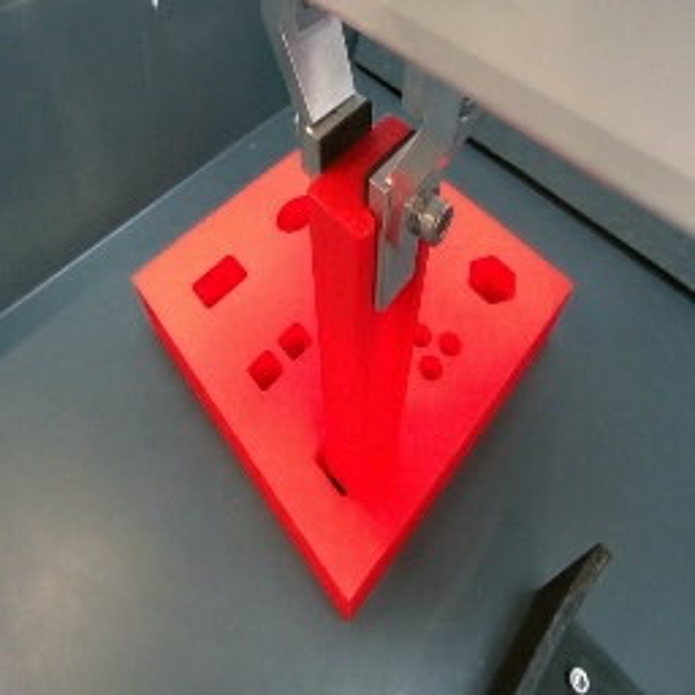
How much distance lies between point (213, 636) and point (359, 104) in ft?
0.759

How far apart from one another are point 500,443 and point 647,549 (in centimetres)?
9.9

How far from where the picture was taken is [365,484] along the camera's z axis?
224mm

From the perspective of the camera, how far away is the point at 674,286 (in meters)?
0.362

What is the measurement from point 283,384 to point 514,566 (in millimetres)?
167

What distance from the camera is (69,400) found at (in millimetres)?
315

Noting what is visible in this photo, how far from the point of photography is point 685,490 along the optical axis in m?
0.284

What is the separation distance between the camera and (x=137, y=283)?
29.9 cm

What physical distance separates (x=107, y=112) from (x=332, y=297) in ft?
1.063

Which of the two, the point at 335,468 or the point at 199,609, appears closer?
the point at 335,468

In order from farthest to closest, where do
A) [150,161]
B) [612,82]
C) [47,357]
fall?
[150,161] → [47,357] → [612,82]

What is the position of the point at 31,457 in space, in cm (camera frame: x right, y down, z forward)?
(-21.7, 5.8, 29.5)

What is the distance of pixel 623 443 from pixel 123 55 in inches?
17.88

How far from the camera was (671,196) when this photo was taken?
62mm

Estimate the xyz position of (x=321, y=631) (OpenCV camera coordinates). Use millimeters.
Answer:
(-11, 125, 247)

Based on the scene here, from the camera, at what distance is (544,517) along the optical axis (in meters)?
0.276

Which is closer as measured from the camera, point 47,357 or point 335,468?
point 335,468

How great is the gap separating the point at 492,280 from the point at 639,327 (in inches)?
5.25

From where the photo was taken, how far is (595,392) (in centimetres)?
31.7

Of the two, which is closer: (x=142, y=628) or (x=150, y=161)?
(x=142, y=628)

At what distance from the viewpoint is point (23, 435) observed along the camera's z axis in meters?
0.302

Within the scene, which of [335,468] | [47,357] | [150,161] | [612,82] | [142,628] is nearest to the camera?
[612,82]

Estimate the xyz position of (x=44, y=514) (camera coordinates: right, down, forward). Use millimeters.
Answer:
(-195, 83, 277)
